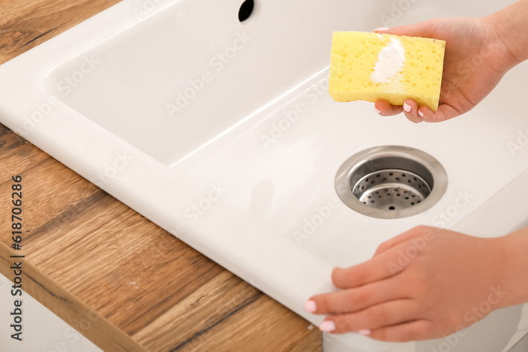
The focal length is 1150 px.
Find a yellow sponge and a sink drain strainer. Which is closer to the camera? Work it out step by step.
Yellow sponge: at (386, 68), depth ~ 104.0 cm
Sink drain strainer: at (390, 181), depth ~ 122.3 cm
Comparison: 104.0 < 122.3
Closer to the camera: yellow sponge
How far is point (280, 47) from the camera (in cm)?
125.7
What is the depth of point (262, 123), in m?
1.257
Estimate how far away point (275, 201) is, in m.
1.170
